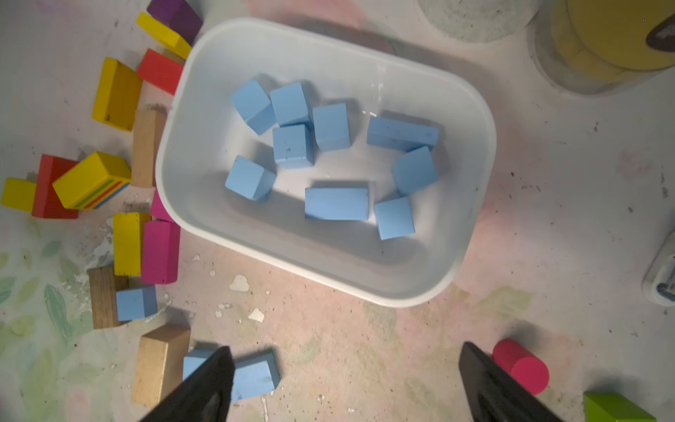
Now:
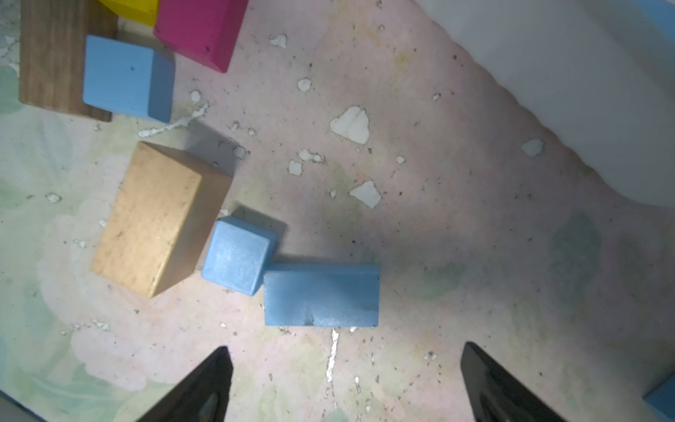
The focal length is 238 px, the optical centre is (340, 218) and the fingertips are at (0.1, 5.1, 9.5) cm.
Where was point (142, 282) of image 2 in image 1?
[153, 401]
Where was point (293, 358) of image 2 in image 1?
[245, 420]
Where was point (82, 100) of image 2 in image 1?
[118, 320]
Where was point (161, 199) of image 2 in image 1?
[154, 358]
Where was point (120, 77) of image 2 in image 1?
[131, 305]
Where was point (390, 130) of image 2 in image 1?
[258, 280]
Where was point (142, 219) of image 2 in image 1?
[148, 371]
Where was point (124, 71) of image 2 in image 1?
[132, 302]
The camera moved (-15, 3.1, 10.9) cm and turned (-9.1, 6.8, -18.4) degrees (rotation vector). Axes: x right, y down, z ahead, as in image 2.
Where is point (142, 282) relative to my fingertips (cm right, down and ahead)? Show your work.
Same point in image 1: (153, 401)
Lens distortion: small
Corrected for the turn = (153, 401) rotated by (9.1, -6.8, 18.4) degrees = (76, 293)
Disparity in x = 76 − 142 = -66 px
Pixels from centre = 76 − 340 = -264 px
Depth = (focal length × move right − pixels from centre × move ahead) / disparity = (238 × (-15) − (-264) × 10.9) / (-66) = (-3570 − (-2877.6)) / (-66) = -692.4 / (-66) = 10.5 cm
Right of the camera ≈ -8.8 cm
Down from the camera ≈ 2.6 cm
Offset = (right, down, depth) − fingertips = (-8.8, 2.6, 10.5) − (0.1, 5.1, 9.5) = (-8.9, -2.5, 1.0) cm
Between the fingers? no
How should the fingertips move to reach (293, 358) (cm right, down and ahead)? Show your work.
Same point in image 1: (245, 420)
Lens distortion: small
Corrected for the turn = (245, 420) rotated by (9.1, -6.8, 18.4) degrees = (170, 332)
Disparity in x = 170 − 293 = -123 px
Pixels from centre = 170 − 340 = -170 px
Depth = (focal length × move right − pixels from centre × move ahead) / disparity = (238 × (-15) − (-170) × 10.9) / (-123) = (-3570 − (-1853)) / (-123) = -1717 / (-123) = 14.0 cm
Right of the camera ≈ -2.8 cm
Down from the camera ≈ 7.7 cm
Offset = (right, down, depth) − fingertips = (-2.8, 7.7, 14.0) − (0.1, 5.1, 9.5) = (-2.9, 2.6, 4.5) cm
Between the fingers? no
